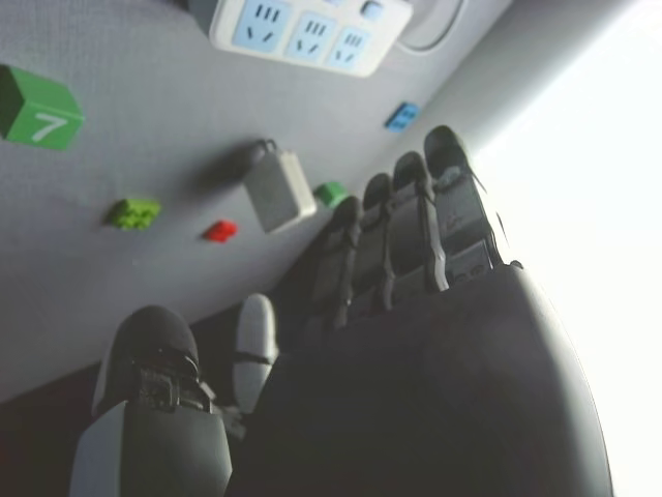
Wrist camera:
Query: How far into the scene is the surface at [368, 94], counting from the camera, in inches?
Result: Somewhere near 15.0 in.
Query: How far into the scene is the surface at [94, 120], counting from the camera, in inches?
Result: Somewhere near 8.6 in.
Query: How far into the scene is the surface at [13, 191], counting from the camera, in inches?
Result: Somewhere near 8.8 in.
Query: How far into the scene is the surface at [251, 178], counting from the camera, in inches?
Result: Somewhere near 13.6 in.
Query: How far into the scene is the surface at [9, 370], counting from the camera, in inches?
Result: Somewhere near 16.0 in.
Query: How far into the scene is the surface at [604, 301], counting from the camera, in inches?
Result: Somewhere near 21.6 in.
